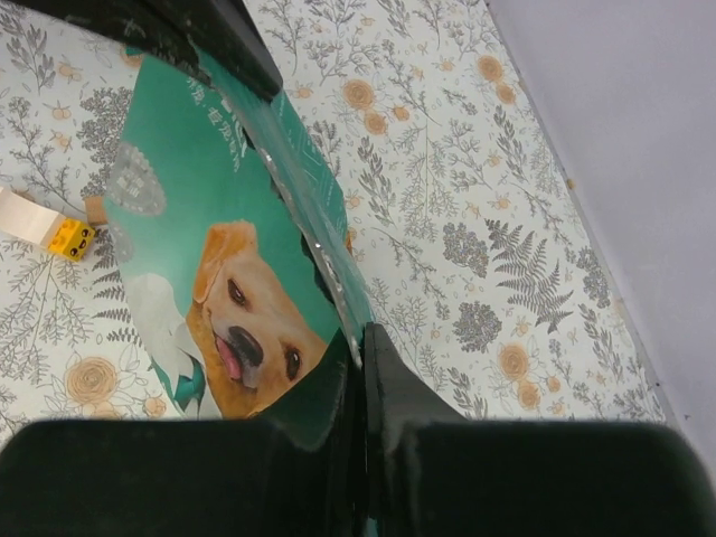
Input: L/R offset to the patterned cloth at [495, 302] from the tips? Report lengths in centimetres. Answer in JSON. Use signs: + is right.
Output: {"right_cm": 15.1}
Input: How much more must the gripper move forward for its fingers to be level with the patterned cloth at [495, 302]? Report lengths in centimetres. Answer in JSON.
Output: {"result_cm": 25.4}
